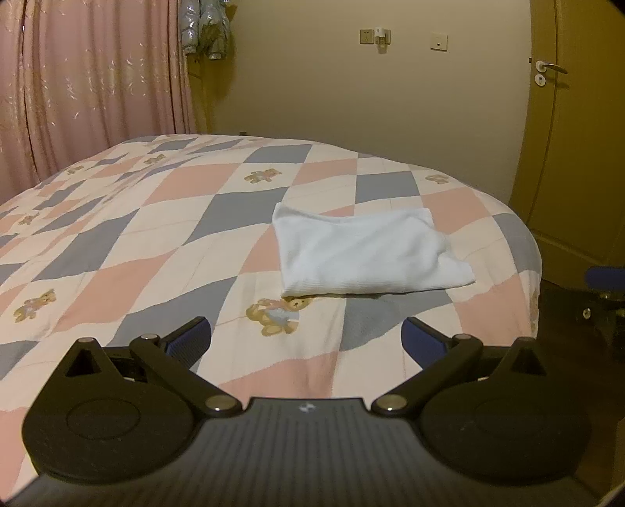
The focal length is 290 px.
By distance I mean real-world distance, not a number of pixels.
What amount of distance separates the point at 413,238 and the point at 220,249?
0.251 metres

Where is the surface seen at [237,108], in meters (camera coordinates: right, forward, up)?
(-0.562, 2.122, 1.168)

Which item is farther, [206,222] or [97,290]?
[206,222]

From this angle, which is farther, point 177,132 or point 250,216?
point 177,132

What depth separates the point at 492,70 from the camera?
1.021 metres

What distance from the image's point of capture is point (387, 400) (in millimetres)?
61

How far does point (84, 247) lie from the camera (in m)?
0.389

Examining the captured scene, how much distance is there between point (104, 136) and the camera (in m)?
1.477

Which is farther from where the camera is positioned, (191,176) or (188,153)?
(188,153)

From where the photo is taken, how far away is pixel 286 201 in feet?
1.634

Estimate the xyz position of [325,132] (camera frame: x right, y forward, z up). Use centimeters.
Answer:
(13.4, 181.4, 78.8)

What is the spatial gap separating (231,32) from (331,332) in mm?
2459

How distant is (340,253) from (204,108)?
95.14 inches

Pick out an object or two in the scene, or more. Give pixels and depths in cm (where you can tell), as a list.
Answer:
- bed (116, 242): 39.8 cm
- silvery jacket (206, 27): 150.5 cm
- lever handle (552, 66)

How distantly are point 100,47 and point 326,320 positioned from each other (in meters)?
2.136

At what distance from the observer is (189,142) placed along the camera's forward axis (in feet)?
3.438

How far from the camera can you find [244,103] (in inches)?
80.90

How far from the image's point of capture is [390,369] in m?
0.226
